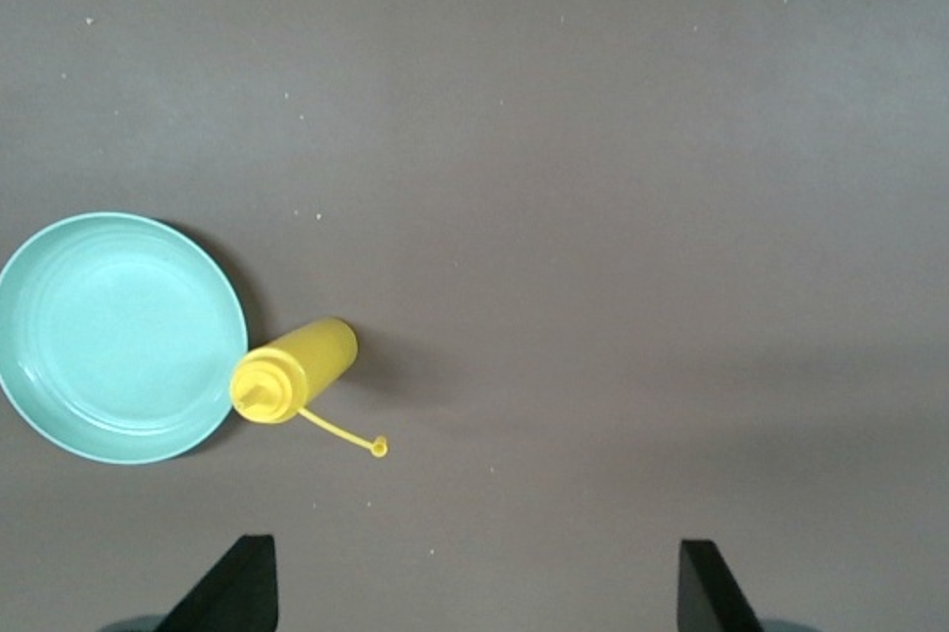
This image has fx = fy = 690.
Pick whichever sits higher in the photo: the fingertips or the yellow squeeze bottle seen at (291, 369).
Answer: the yellow squeeze bottle seen at (291, 369)
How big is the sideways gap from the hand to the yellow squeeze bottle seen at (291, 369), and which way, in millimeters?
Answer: left: 132 millimeters
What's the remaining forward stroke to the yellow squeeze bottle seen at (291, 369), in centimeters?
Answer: approximately 25.4 centimeters
